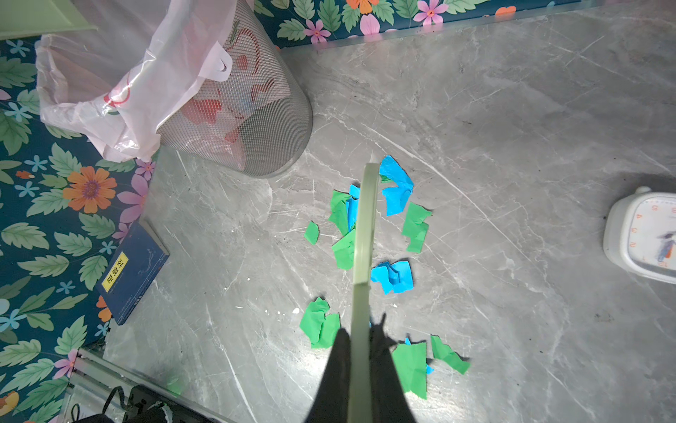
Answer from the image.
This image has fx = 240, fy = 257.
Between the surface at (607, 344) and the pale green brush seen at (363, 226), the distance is 38.4 cm.
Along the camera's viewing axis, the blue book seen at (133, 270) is 55.2 cm out.
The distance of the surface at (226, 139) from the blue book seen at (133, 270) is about 42.1 cm.
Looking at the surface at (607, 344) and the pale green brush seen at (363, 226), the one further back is the surface at (607, 344).
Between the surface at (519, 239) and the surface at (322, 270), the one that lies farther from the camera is the surface at (322, 270).
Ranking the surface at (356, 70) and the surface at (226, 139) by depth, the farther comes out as the surface at (356, 70).
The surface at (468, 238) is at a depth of 36.2 cm.
